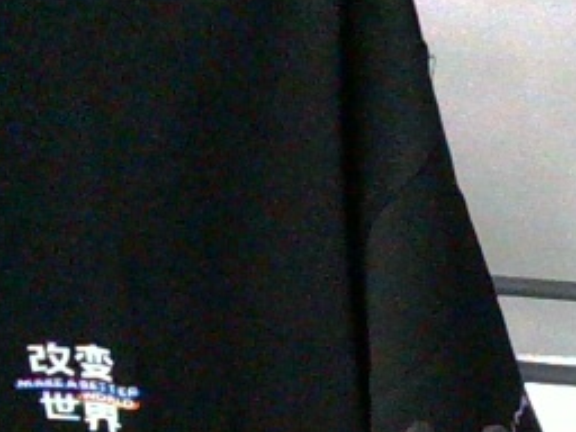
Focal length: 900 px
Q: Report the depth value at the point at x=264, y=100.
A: 29.5 cm.
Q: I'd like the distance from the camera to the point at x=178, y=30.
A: 28.5 cm.
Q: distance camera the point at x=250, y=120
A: 29.7 cm.
